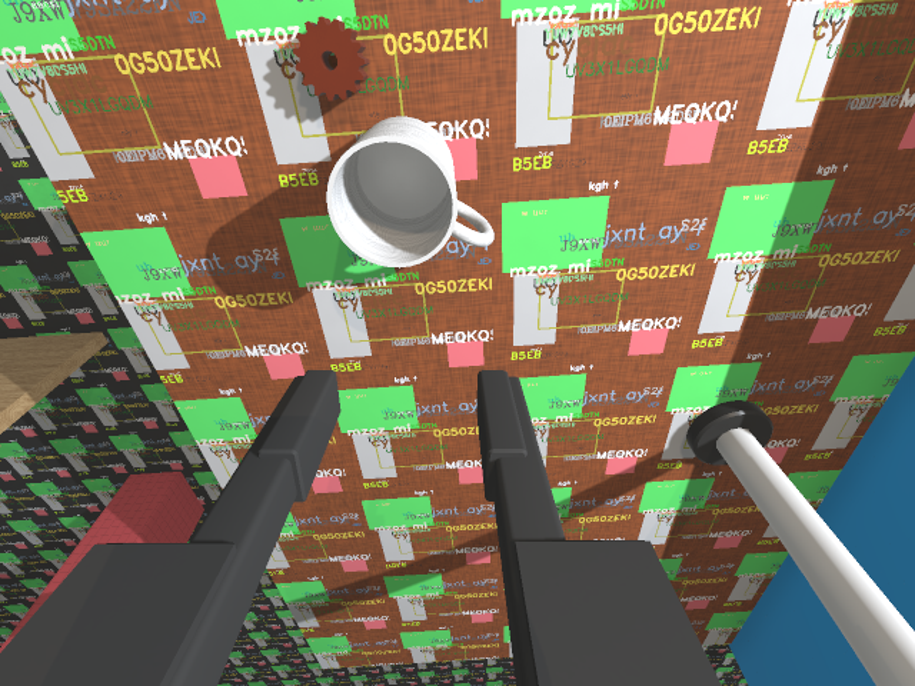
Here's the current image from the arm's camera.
the gear near (319,59) z distance from camera (inches): 11
the gear near (319,59) up/down offset (gripper frame) (inches; positive means up): 4
the mug near (399,196) lateral side relative to the gripper: left
approach-axis distance from fingertips to the spot at pixel (638,0) (inches): 11
left-right and up-down from the gripper's centerline to the spot at pixel (543,392) (inches; count left and up as positive): -4, -8
